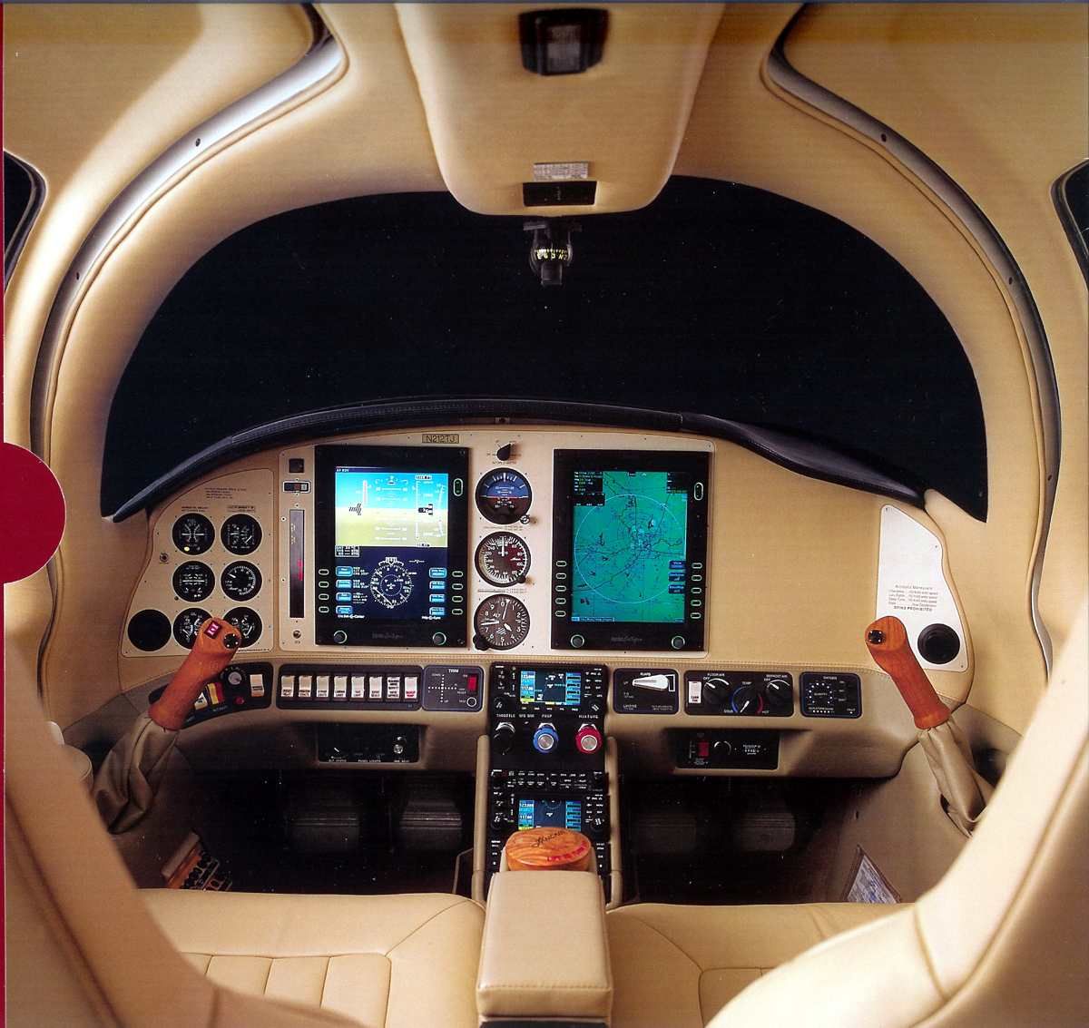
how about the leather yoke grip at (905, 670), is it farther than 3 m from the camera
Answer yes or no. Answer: no
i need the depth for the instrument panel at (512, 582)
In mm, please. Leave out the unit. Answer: 1436
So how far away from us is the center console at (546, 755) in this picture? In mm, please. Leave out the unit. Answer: 1433
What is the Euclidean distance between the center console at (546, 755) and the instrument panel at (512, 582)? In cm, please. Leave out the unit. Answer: 24.0
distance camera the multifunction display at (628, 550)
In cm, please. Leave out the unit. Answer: 142.7
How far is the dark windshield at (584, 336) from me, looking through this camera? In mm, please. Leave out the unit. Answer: 1434
